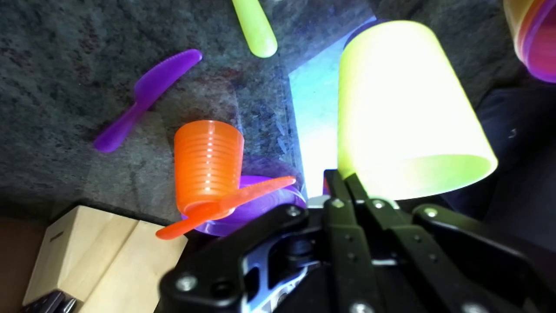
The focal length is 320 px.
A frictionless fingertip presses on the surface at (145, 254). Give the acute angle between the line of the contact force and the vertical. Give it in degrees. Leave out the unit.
87
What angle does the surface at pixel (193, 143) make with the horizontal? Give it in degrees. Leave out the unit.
80
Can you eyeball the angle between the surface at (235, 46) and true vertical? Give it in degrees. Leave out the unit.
90
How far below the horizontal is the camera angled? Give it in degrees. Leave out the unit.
34
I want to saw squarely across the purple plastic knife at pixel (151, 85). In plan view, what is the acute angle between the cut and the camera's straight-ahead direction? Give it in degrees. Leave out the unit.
44
